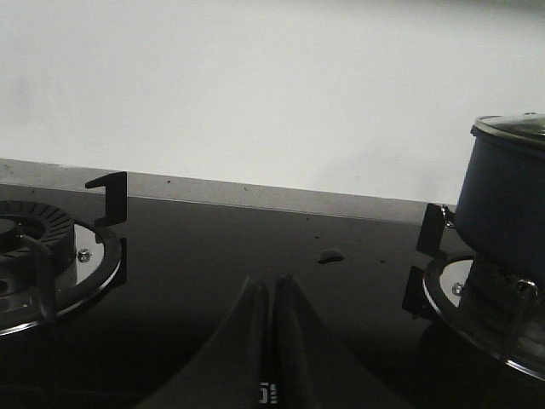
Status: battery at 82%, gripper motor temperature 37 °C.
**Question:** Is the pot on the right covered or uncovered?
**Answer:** Covered with a lid

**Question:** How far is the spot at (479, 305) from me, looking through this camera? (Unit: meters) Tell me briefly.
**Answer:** Estimated at 0.332m.

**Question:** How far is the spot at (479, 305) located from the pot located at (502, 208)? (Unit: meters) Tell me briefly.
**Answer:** Roughly 0.093m in a straight line.

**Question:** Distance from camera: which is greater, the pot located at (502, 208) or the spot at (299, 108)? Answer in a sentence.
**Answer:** It's the spot at (299, 108).

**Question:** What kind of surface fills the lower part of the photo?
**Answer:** A dark, glossy stovetop

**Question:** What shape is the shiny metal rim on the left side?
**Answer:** Round

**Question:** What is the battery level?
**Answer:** The battery is at 82%.

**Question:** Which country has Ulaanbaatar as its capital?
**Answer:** Ulaanbaatar is the capital of Mongolia.

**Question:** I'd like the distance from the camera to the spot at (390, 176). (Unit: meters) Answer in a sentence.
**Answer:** The camera is 0.585m from the spot at (390, 176).

